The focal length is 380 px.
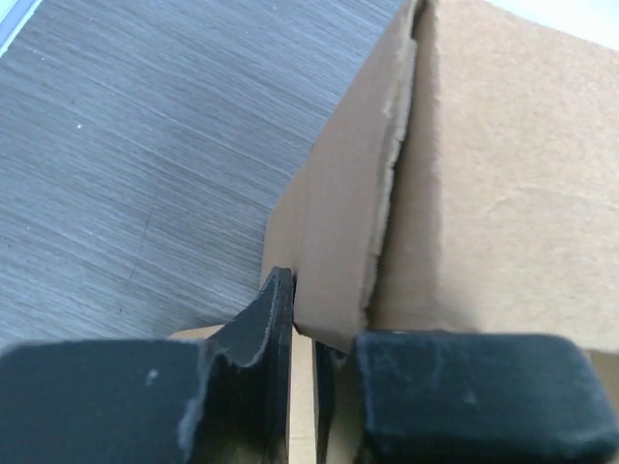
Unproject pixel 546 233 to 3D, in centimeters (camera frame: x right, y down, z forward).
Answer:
(4.4, 0.0, 6.9)

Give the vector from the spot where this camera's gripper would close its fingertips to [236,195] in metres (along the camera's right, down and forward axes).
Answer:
(-0.043, -0.042, 0.087)

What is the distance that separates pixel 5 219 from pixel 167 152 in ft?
0.30

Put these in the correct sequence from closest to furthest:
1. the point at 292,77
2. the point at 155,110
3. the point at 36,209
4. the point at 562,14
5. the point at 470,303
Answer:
1. the point at 470,303
2. the point at 36,209
3. the point at 155,110
4. the point at 292,77
5. the point at 562,14

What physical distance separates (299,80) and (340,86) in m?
0.03

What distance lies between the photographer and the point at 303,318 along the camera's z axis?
0.341 feet

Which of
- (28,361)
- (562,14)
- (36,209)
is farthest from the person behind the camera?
(562,14)

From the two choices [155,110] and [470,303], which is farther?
[155,110]

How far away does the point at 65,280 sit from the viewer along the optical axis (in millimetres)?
205

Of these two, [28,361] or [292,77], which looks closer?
[28,361]

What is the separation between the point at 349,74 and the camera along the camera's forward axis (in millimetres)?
270

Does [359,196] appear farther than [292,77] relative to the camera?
No

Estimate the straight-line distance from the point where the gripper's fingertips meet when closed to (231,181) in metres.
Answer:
0.11

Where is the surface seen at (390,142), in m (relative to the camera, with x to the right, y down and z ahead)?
(0.015, -0.018, 0.073)

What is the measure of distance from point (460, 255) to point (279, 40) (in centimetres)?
24.3

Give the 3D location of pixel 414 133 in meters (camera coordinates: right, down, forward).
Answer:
(0.020, -0.019, 0.071)

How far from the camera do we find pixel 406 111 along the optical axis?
0.239ft

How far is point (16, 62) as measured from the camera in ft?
0.71

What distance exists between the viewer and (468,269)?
6.4 cm

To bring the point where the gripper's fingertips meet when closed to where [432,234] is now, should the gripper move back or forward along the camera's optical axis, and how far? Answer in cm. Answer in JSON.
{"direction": "back", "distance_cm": 8.5}

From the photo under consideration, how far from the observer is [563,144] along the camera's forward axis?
0.247 feet

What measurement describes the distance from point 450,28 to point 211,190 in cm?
18.3

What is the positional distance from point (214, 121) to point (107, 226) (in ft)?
0.29

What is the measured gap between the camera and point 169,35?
241mm

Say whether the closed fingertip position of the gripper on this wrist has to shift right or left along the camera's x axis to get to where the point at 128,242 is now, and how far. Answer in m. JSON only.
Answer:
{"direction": "left", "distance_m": 0.101}

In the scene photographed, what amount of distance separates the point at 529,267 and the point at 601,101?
0.04 metres

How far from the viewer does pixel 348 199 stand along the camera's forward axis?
8.9 centimetres
